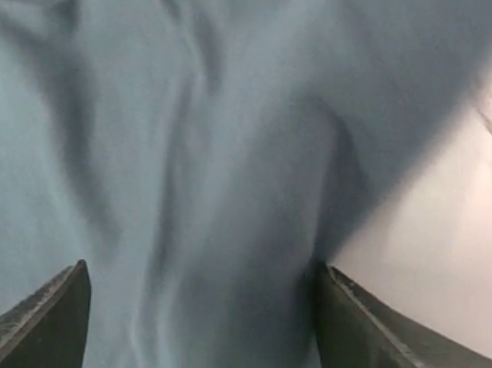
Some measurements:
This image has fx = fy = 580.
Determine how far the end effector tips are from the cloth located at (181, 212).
Measured from the fingertips, the cloth located at (181, 212) is 0.027 meters away.

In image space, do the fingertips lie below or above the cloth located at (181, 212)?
In the photo, the fingertips are below the cloth located at (181, 212).

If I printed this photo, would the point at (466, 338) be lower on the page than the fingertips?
Yes.

